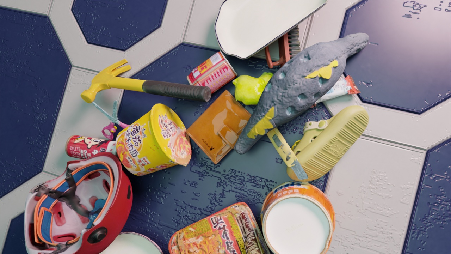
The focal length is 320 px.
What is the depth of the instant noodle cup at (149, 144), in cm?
68.7
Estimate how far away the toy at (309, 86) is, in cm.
61.0
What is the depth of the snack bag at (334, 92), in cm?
66.0
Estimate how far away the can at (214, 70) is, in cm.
70.0
